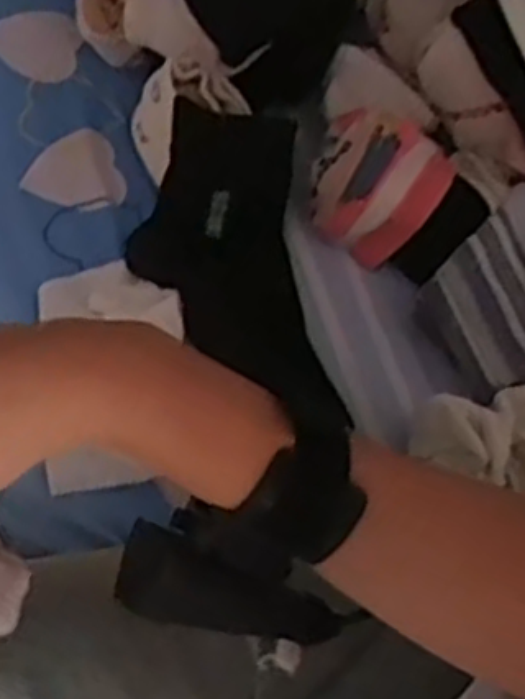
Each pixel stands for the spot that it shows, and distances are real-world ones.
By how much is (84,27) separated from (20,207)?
124mm

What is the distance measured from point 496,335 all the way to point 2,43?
35.4 cm

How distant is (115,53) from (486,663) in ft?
1.467

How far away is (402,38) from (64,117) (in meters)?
0.210

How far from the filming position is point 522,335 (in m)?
0.561

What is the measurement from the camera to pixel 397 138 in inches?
22.27

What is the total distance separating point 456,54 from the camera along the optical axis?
0.577 meters

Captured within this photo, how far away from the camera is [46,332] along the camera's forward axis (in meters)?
0.300

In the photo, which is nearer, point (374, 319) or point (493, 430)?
point (493, 430)

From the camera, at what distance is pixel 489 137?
0.583 m

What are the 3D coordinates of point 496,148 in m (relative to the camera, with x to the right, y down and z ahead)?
(0.132, -0.112, 0.583)

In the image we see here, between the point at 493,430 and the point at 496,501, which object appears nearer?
the point at 496,501

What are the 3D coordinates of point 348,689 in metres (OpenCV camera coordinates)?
(0.035, 0.139, 0.395)

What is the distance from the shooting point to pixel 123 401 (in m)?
0.297

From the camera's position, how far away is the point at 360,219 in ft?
1.864

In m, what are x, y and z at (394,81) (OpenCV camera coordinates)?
(0.076, -0.155, 0.601)

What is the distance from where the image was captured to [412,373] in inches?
22.48

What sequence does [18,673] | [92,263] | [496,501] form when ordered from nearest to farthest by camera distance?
1. [496,501]
2. [18,673]
3. [92,263]

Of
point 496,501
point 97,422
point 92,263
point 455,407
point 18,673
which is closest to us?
point 97,422

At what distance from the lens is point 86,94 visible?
2.081 ft

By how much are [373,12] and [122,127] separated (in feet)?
0.546

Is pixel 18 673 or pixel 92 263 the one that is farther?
pixel 92 263

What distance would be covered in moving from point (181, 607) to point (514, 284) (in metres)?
0.303
